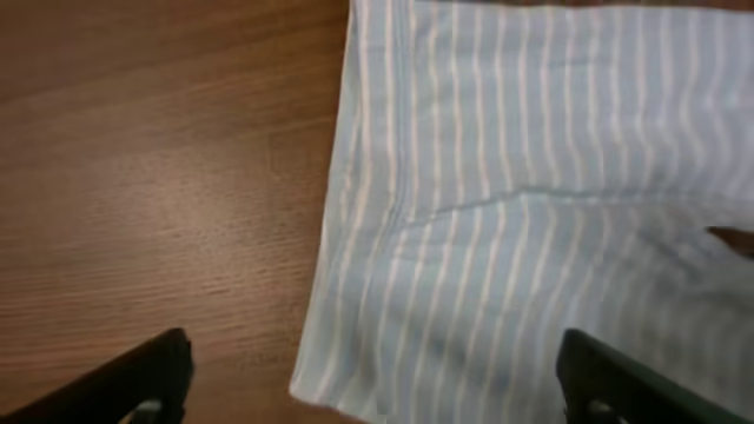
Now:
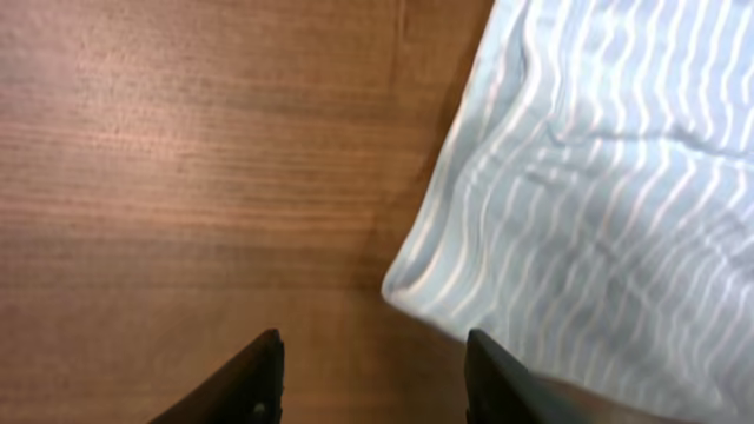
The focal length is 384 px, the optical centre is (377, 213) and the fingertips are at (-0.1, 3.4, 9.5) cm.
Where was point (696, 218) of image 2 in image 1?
[580, 263]
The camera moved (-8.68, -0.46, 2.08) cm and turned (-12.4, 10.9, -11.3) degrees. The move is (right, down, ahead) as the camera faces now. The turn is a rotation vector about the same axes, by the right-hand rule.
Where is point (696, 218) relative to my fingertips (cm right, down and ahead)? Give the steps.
In image 1: (580, 263)
Lens distortion: small
Corrected for the turn = (580, 263) rotated by (12.4, -10.9, 11.3) degrees = (488, 208)
Shift in x = 488 − 696 = -208 px
Pixels from centre = 488 − 377 = 111 px
Depth = (focal length × move right − pixels from centre × move ahead) ÷ shift = (384 × (-8.68) − 111 × 2.08) ÷ (-208) = (-3333.12 − 230.88) ÷ (-208) = -3564 ÷ (-208) = 17.1 cm
Right of the camera ≈ 14.4 cm
Down from the camera ≈ 0.2 cm
Offset = (right, down, depth) − fingertips = (14.4, 0.2, 17.1) − (-0.1, 3.4, 9.5) = (14.5, -3.2, 7.6) cm
If I closed now, would that point be between the fingertips? no
